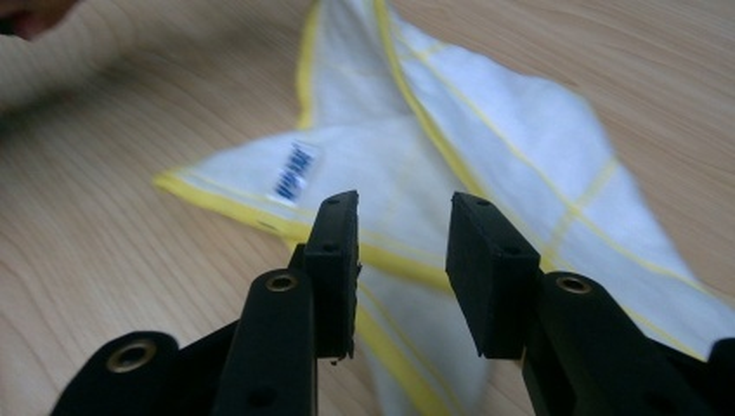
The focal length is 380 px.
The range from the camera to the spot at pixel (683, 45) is 23.7cm.
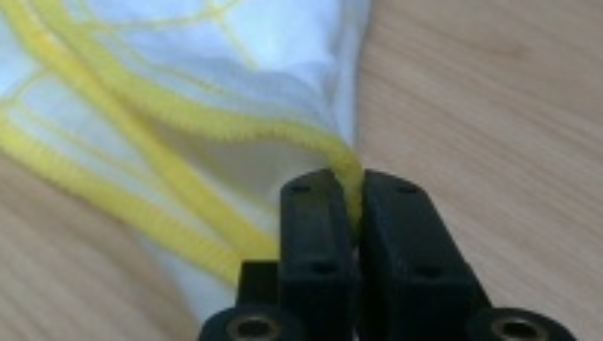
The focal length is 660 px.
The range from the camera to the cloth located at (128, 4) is 18.2cm.
